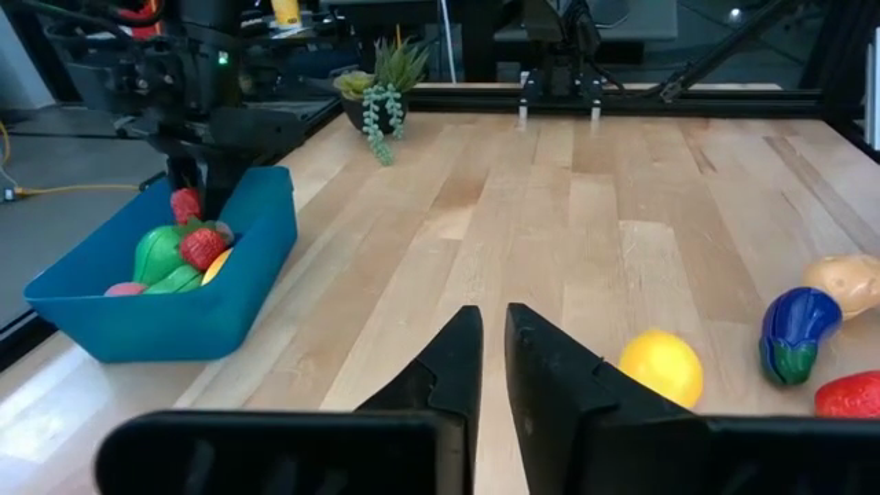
In the eye-in-hand camera, the up/down gap between the gripper's aim and the yellow lemon located at (x=657, y=359) is eighty-one millimetres down.
Only counting the approach direction, the red strawberry located at (x=202, y=245) is forward of the fingertip plane by two hundred thirty-two millimetres.
Moving straight along its axis, the tool tip reaches the level of the yellow lemon located at (x=657, y=359) after one hundred nine millimetres.
